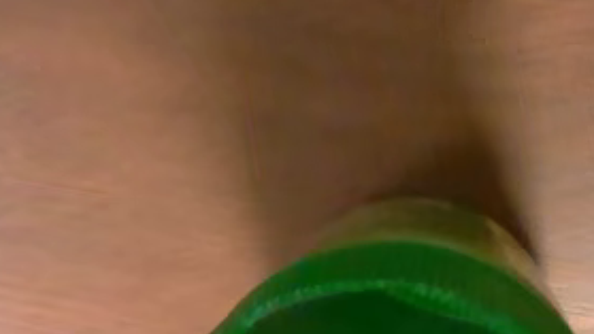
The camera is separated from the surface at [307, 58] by seventeen centimetres.
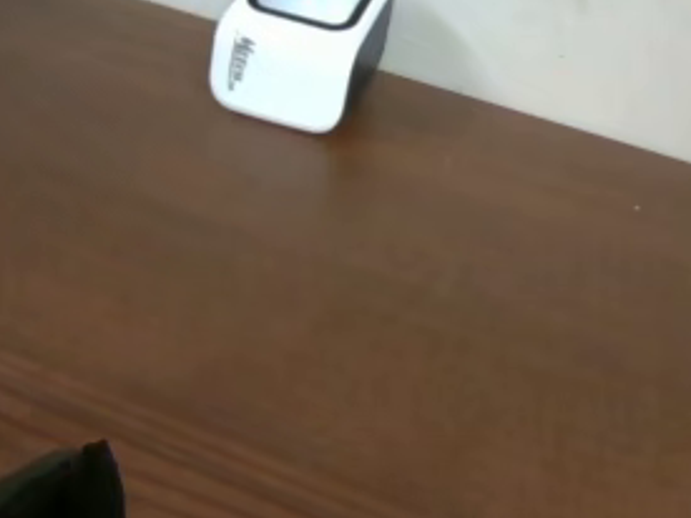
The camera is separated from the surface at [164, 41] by sixty-three centimetres.
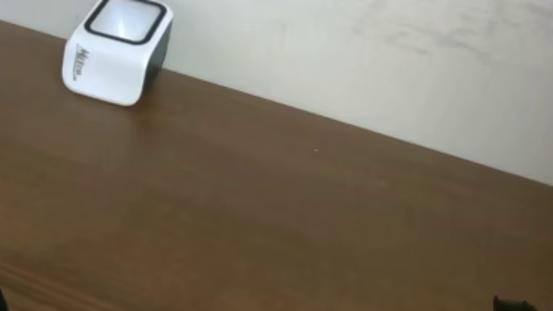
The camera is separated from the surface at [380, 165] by fifty-six centimetres.
